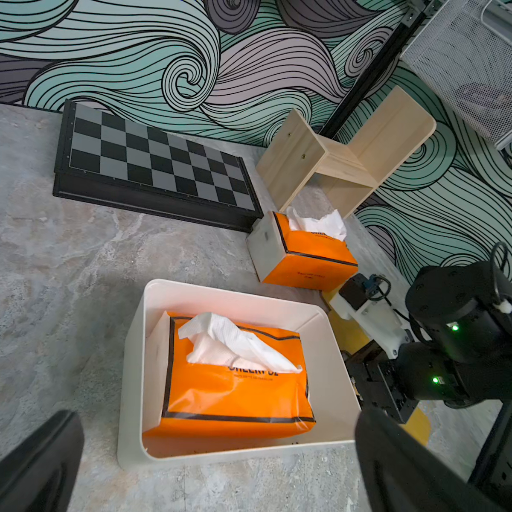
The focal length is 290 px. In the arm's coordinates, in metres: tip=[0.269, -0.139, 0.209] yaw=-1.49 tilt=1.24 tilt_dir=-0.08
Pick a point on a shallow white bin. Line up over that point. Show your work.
Shallow white bin: at (168, 295)
Spot straight below the gripper: (114, 491)
Offset right in the image ~ 0.005 m
Offset up in the image ~ 0.130 m
Image right, in the arm's axes = (cos(yaw), sin(yaw)) = (cos(-1.49), sin(-1.49)) = (0.081, -0.997)
Image up, in the arm's axes = (-sin(yaw), cos(yaw)) = (0.997, 0.081)
Move = offset right * image right + offset up * image up = 0.005 * (0.081, -0.997) + 0.130 * (0.997, 0.081) = (0.130, 0.006) m
New position = tip + move = (0.269, -0.139) + (0.130, 0.006) = (0.399, -0.133) m
Length of the move = sqrt(0.130**2 + 0.006**2) = 0.130 m
Already lined up (within 0.02 m)? 0.130 >= 0.02, so no
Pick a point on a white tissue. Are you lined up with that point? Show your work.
White tissue: at (330, 225)
Spot straight below the gripper: (114, 491)
Offset right in the image ~ 0.241 m
Offset up in the image ~ 0.316 m
Image right, in the arm's axes = (cos(yaw), sin(yaw)) = (cos(-1.49), sin(-1.49)) = (0.081, -0.997)
Image up, in the arm's axes = (-sin(yaw), cos(yaw)) = (0.997, 0.081)
Move = offset right * image right + offset up * image up = 0.241 * (0.081, -0.997) + 0.316 * (0.997, 0.081) = (0.335, -0.215) m
New position = tip + move = (0.269, -0.139) + (0.335, -0.215) = (0.604, -0.354) m
Length of the move = sqrt(0.335**2 + (-0.215)**2) = 0.398 m
Lined up (within 0.02 m)? 0.398 >= 0.02, so no
